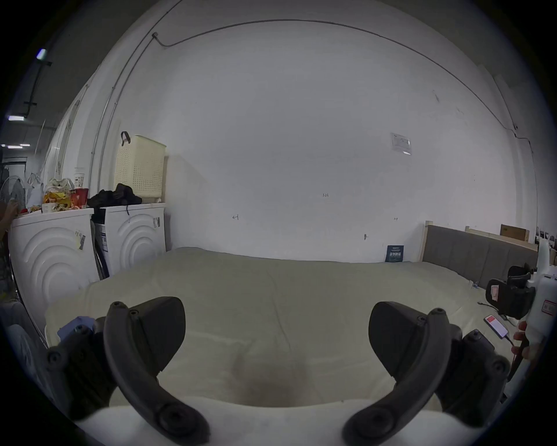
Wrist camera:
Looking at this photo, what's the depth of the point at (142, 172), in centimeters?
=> That's 87.8 centimeters.
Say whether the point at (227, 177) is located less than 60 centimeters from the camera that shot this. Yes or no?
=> no
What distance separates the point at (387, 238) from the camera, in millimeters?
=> It's 1116 millimeters away.
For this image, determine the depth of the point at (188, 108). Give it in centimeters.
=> 112.2 centimeters, roughly.
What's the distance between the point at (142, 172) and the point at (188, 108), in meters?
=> About 0.744 meters apart.
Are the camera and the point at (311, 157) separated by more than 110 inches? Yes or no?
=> no
